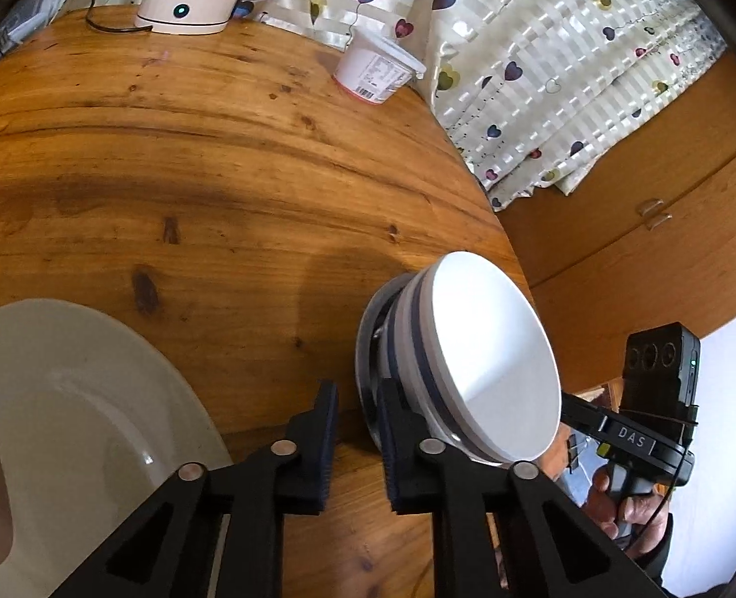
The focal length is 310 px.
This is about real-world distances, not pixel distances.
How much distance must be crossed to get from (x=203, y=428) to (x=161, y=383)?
2.1 centimetres

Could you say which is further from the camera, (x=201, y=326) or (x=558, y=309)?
(x=558, y=309)

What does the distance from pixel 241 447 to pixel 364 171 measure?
24.8cm

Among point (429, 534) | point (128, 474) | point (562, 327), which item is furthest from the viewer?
point (562, 327)

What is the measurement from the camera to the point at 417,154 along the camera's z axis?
0.368m

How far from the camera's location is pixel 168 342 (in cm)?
11.8

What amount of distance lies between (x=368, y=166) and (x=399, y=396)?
240 mm

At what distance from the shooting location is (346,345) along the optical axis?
0.581ft

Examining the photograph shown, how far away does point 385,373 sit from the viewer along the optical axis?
0.127 metres

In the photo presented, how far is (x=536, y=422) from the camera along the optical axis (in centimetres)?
12.9

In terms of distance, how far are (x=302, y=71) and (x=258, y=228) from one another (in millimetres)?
292

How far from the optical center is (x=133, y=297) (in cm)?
11.4

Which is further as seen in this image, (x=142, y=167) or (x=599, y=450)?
(x=599, y=450)

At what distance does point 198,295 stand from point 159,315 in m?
0.023

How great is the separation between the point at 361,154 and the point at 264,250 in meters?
0.173

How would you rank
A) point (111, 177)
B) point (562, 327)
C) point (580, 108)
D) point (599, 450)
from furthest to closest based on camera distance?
1. point (562, 327)
2. point (580, 108)
3. point (599, 450)
4. point (111, 177)

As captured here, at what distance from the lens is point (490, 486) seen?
0.203ft

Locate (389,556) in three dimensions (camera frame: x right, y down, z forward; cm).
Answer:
(1.4, 14.8, 12.9)

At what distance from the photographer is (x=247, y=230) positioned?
0.556ft

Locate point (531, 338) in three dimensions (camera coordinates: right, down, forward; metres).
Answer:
(0.102, 0.023, 0.170)

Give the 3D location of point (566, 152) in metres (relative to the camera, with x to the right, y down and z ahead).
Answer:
(0.621, -0.461, 0.721)

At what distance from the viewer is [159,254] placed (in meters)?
0.130

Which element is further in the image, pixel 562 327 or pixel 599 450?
pixel 562 327
